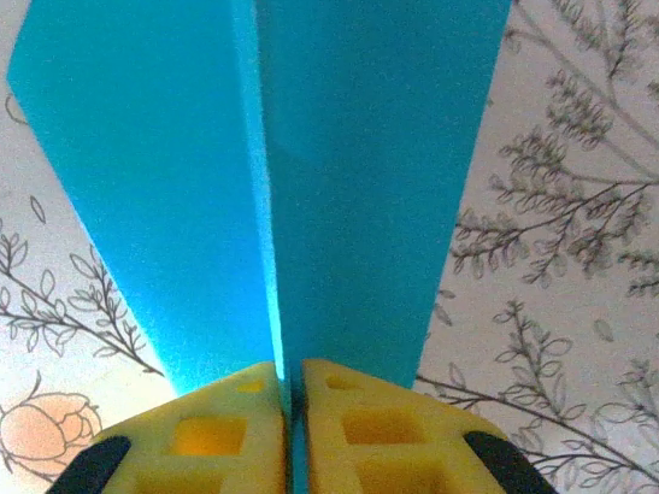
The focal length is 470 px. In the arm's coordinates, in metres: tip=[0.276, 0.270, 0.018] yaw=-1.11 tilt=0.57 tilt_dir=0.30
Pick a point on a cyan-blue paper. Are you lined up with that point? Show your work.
Cyan-blue paper: at (252, 93)
Where the gripper would land: (293, 379)
Offset right in the image ≈ -0.008 m
Offset up in the image ≈ 0.059 m
Image right, in the arm's axes = (cos(yaw), sin(yaw)) = (cos(-1.11), sin(-1.11)) = (0.445, -0.896)
Image up, in the arm's axes = (-sin(yaw), cos(yaw)) = (0.896, 0.445)
Move = offset right * image right + offset up * image up = -0.008 * (0.445, -0.896) + 0.059 * (0.896, 0.445) = (0.049, 0.033) m
Target = tip + move = (0.276, 0.270) + (0.049, 0.033) = (0.325, 0.303) m
Length of the move = sqrt(0.049^2 + 0.033^2) = 0.059 m
Lined up (within 0.02 m)? 0.059 >= 0.02, so no
